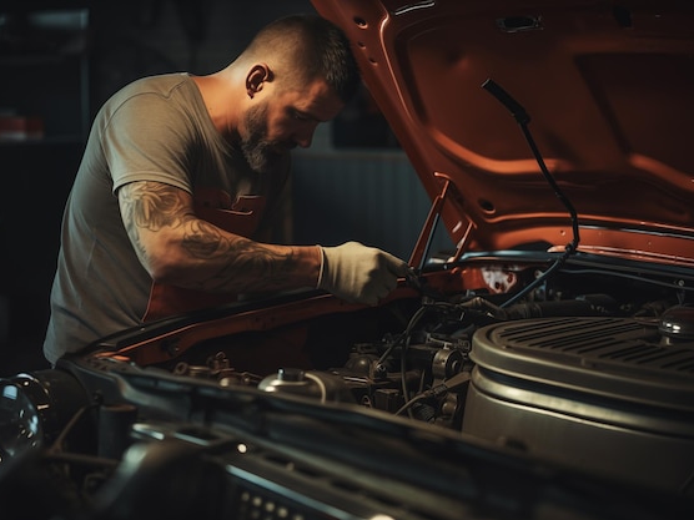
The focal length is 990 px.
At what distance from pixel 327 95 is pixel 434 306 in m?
0.52

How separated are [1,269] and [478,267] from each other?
3814 millimetres

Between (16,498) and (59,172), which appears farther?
(59,172)

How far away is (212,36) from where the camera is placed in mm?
6908

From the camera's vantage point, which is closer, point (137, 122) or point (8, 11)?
point (137, 122)

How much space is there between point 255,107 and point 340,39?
0.23 metres

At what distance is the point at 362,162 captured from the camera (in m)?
6.39

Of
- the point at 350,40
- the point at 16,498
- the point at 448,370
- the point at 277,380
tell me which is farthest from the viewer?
the point at 350,40

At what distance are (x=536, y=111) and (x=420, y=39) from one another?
285 mm

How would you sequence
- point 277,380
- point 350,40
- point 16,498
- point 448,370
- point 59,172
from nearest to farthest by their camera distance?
point 16,498
point 277,380
point 448,370
point 350,40
point 59,172

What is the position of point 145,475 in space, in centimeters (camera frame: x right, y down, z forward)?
(-24, 25, 117)

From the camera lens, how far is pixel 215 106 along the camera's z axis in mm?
2159

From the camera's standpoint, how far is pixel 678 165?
6.68ft

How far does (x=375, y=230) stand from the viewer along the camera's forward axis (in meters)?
6.37

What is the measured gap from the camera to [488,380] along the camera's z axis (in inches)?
59.8

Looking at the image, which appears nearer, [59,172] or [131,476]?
[131,476]

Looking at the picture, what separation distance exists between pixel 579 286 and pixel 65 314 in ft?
3.96

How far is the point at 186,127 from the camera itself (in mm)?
2058

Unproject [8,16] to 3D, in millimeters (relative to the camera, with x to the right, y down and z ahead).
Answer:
(-2036, -1462, 5970)

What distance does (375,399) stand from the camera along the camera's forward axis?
1.80 meters

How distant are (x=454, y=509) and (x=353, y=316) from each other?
3.40 feet

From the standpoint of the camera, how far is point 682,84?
6.06ft

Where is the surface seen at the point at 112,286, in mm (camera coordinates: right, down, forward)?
(-496, 56, 2103)
